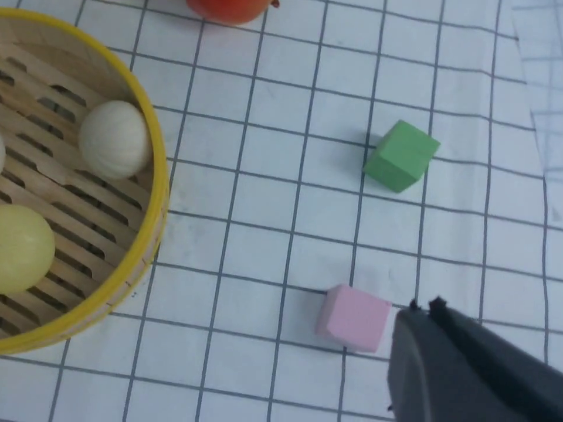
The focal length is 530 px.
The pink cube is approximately four centimetres in width.
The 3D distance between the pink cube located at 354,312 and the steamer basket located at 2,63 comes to thirty centimetres.
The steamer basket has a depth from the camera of thirty-eight centimetres.
